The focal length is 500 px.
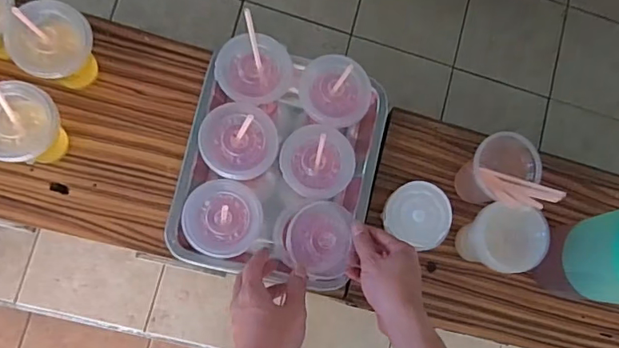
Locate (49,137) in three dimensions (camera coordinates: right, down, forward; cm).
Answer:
(-30.0, -3.8, 63.3)

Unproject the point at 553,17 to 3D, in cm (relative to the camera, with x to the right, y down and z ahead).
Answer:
(68.7, -43.3, 141.2)

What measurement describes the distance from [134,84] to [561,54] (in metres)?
1.22

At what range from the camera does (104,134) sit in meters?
0.72

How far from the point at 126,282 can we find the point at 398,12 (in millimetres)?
987

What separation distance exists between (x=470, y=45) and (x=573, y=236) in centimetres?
89.8

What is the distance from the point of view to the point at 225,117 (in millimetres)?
632

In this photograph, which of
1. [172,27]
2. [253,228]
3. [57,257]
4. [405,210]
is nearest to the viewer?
[253,228]

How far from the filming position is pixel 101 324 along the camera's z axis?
3.981 ft

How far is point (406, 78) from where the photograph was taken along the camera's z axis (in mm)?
1339

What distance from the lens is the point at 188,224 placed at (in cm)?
60.7

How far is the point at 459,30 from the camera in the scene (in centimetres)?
141.8

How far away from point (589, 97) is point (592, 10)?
9.96 inches

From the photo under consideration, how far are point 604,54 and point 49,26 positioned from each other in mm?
1444

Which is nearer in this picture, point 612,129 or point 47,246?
point 47,246

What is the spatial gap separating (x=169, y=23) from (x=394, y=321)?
1.11 metres

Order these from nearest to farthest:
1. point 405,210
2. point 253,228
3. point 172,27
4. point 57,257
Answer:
point 253,228, point 405,210, point 57,257, point 172,27

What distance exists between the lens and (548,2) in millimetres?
1387

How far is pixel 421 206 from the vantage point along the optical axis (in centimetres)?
68.9

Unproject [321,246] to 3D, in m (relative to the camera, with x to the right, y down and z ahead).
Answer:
(0.016, 0.089, 0.603)

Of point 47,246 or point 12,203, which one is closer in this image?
point 12,203

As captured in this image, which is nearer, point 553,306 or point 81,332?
point 553,306

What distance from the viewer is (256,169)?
0.63m
